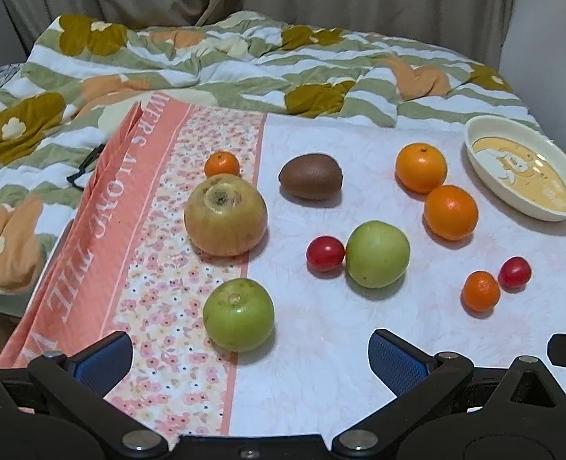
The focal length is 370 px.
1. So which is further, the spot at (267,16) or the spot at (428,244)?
the spot at (267,16)
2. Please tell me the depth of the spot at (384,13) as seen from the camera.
131.4 cm
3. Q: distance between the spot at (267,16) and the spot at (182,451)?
158.6 cm
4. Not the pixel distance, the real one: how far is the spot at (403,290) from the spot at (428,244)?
6.5 cm
